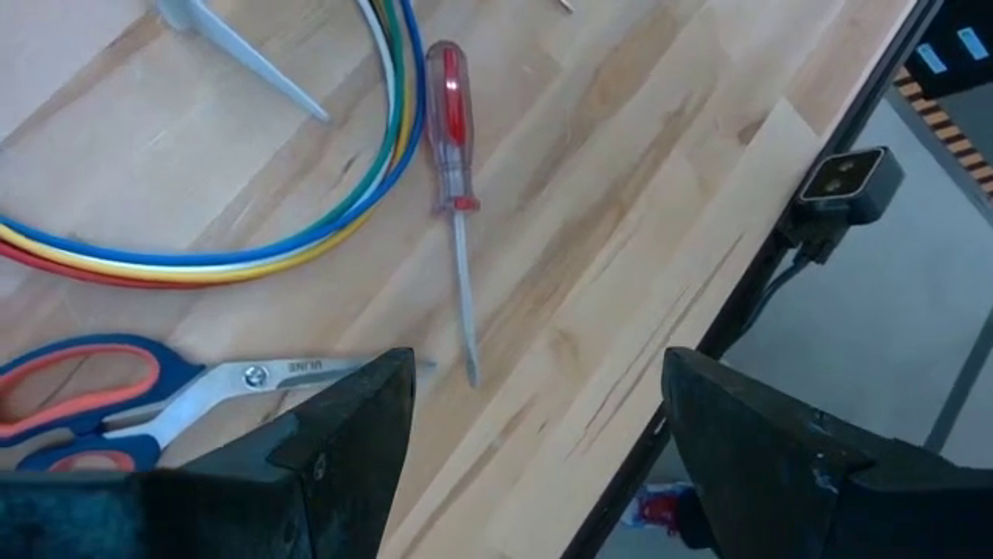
- forward distance from the jaw tips along the gripper's pointing direction to the red-handled screwdriver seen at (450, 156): 18 centimetres.
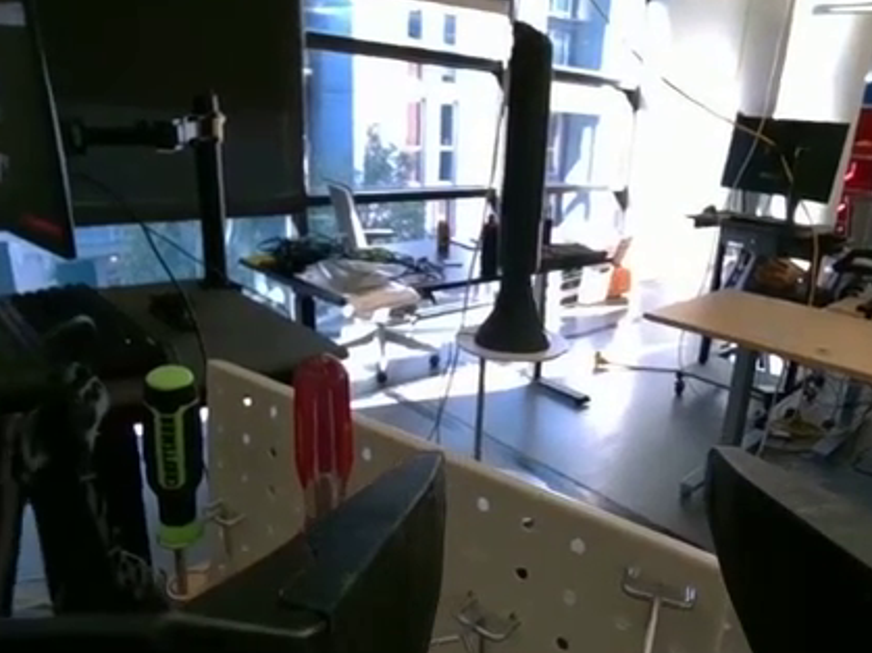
- forward distance from the jaw tips along the gripper's pointing direction to the green-handled screwdriver seen at (171, 475): 22 centimetres.
